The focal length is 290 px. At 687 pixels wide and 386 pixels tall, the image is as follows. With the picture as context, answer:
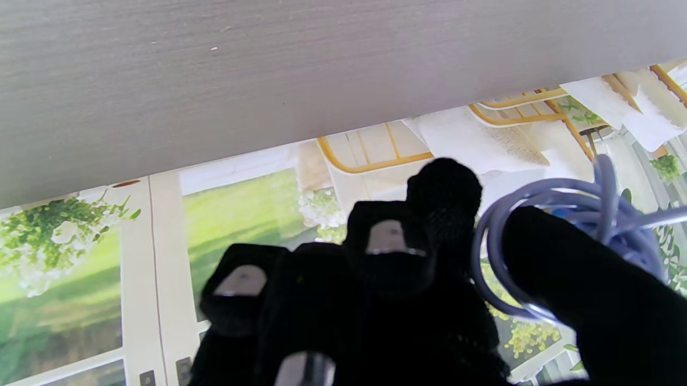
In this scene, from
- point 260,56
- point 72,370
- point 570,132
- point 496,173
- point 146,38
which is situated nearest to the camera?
point 146,38

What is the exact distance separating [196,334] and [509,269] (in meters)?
0.381

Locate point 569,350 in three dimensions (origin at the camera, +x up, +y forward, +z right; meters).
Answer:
(-0.260, 0.468, 0.354)

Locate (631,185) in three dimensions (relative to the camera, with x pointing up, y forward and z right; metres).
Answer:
(0.010, 0.603, 0.587)

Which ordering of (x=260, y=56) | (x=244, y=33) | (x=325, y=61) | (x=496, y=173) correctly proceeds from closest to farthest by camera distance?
(x=244, y=33) < (x=260, y=56) < (x=325, y=61) < (x=496, y=173)

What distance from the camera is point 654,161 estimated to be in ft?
2.106

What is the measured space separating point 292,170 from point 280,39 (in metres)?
0.233

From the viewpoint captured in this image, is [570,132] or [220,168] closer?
[220,168]

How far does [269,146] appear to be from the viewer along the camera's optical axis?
1.341 feet

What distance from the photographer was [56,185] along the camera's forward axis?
1.069 feet

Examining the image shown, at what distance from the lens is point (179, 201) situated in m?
0.387

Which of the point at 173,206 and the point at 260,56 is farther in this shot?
the point at 173,206

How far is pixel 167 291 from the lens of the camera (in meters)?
0.354

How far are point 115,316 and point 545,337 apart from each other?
0.603 m

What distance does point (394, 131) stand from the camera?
0.483 m

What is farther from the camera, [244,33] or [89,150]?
[89,150]

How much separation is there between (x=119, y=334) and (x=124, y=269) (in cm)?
7.4

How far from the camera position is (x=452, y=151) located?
49.2 cm

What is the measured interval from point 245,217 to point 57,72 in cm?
24.6

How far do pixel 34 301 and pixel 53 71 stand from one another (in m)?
0.315

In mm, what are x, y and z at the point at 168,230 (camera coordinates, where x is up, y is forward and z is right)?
(-52, 374, -233)

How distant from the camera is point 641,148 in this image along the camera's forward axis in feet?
2.077

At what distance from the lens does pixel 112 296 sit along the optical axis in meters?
0.344
